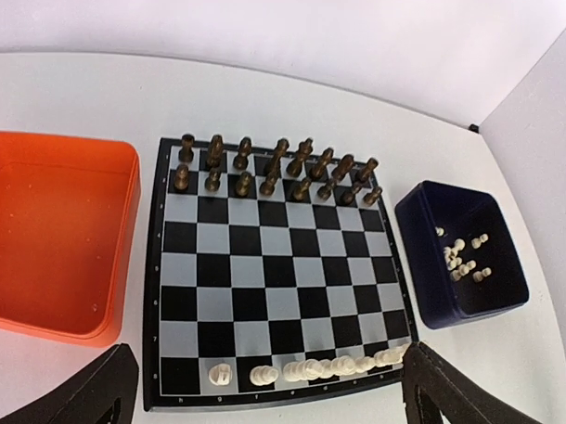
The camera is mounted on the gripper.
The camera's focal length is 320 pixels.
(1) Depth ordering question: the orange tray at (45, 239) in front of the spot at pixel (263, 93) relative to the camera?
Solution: yes
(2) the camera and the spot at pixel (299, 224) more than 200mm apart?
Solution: yes
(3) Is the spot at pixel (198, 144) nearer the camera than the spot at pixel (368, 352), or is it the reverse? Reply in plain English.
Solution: Of the spot at pixel (198, 144) and the spot at pixel (368, 352), the camera is closer to the spot at pixel (368, 352).
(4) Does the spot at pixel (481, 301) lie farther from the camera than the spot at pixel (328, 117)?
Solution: no
